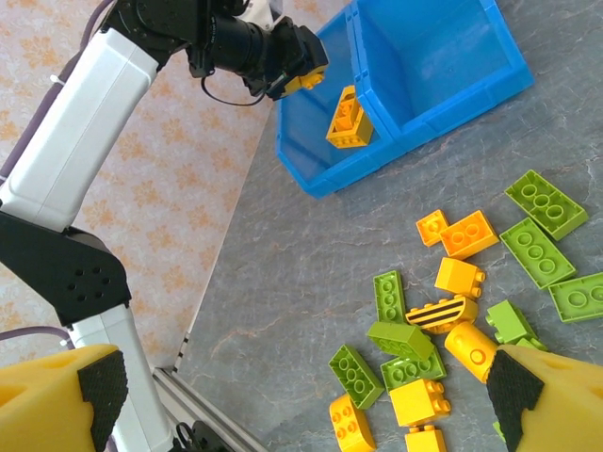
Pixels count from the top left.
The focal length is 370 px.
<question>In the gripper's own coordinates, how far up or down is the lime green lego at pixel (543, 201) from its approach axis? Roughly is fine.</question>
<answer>down by 6 centimetres</answer>
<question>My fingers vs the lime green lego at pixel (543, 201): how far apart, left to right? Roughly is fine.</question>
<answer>right by 22 centimetres</answer>
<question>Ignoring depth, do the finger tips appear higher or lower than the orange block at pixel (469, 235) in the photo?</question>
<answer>lower</answer>
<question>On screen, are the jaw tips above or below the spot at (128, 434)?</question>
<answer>above</answer>
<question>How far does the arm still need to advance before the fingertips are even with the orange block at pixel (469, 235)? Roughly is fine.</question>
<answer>approximately 26 centimetres</answer>
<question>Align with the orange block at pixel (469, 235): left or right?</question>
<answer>right</answer>
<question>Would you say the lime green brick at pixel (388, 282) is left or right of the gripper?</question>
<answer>right</answer>
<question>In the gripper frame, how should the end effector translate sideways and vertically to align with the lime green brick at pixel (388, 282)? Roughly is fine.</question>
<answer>right by 10 centimetres and down by 18 centimetres</answer>
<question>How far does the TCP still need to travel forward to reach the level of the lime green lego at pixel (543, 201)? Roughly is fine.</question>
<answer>approximately 25 centimetres</answer>
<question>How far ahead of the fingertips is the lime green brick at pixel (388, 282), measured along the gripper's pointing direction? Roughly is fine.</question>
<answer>approximately 29 centimetres</answer>
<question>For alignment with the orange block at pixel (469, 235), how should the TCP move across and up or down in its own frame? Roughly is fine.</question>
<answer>right by 17 centimetres and down by 10 centimetres</answer>
